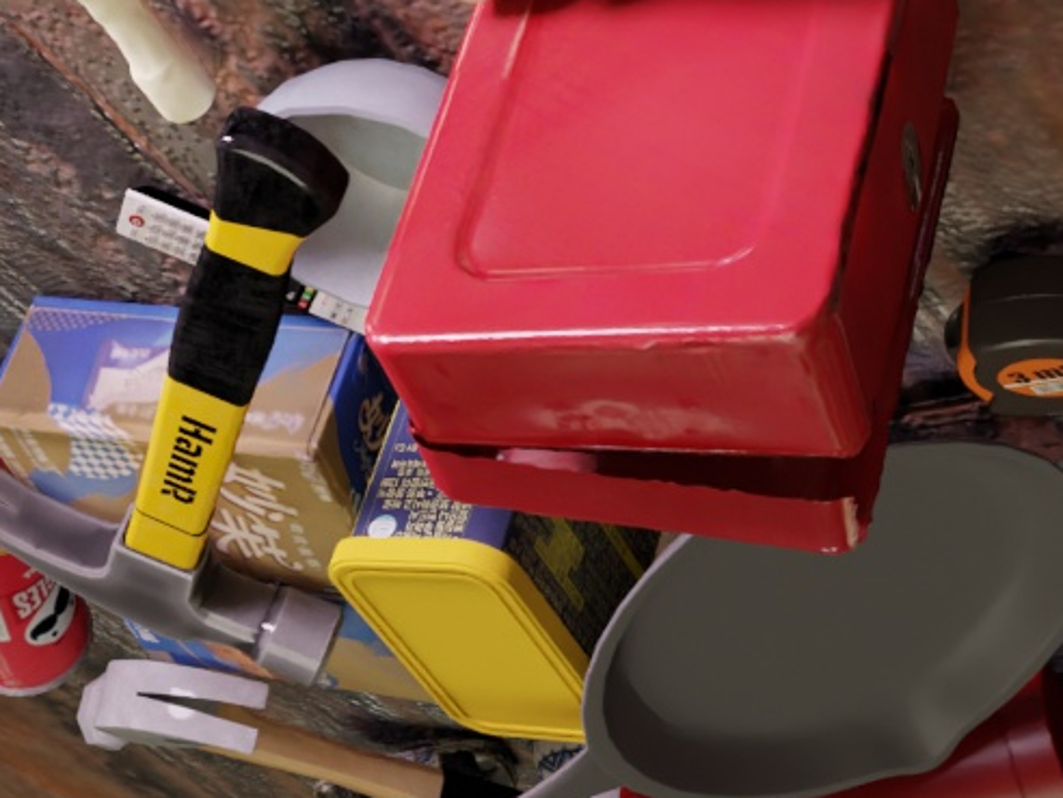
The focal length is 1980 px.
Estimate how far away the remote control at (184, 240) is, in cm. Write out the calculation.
Edge pixels: (121, 204), (366, 310)
True size across the line of sight ≈ 10.0 cm
Size in pixels = √((366 − 121)² + (310 − 204)²) = 267 px
Depth = focal length × true size ÷ size in pixels = 1980 × 10.0 ÷ 267 = 74.2 cm
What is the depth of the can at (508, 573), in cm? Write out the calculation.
Edge pixels: (334, 549), (584, 680)
True size across the line of sight ≈ 10.9 cm
Size in pixels = √((584 − 334)² + (680 − 549)²) = 282 px
Depth = focal length × true size ÷ size in pixels = 1980 × 10.9 ÷ 282 = 76.5 cm
